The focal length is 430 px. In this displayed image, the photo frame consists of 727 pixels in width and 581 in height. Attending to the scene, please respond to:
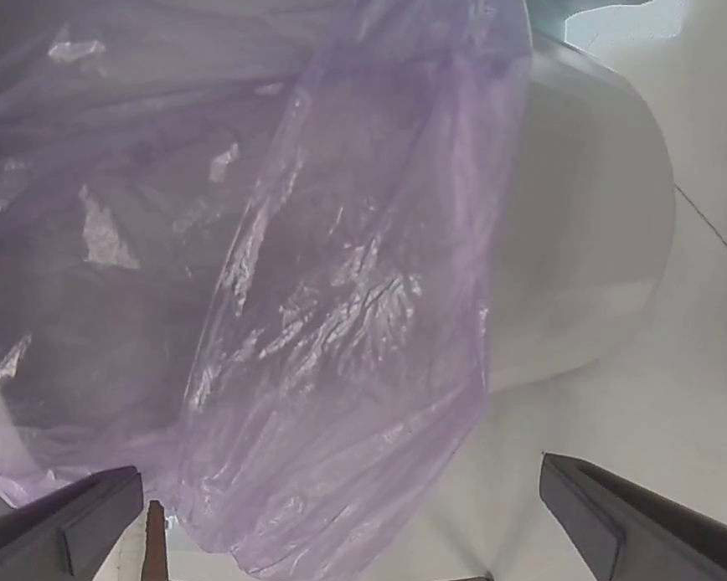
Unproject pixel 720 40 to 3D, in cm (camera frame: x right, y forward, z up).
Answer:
(38.3, 33.8, 25.5)

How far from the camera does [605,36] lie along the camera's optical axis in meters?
0.474

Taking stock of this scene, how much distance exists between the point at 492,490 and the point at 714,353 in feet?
1.042

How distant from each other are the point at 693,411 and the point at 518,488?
0.231m

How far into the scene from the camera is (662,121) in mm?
401

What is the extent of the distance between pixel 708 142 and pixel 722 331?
186 mm

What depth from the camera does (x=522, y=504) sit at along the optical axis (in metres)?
0.485

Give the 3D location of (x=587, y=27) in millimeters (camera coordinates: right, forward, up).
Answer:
(311, 495, 354)

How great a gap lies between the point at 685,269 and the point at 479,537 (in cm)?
41.1

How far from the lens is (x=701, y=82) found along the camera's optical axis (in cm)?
36.1

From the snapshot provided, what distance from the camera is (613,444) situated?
40.4 centimetres

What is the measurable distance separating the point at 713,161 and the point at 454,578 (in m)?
0.599

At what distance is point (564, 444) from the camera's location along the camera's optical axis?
1.499 feet

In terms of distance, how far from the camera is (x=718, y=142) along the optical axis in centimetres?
34.6

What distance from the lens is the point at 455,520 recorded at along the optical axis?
0.569 meters

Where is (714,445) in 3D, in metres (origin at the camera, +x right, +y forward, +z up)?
(0.313, 0.316, -0.142)

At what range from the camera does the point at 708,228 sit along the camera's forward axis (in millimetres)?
351
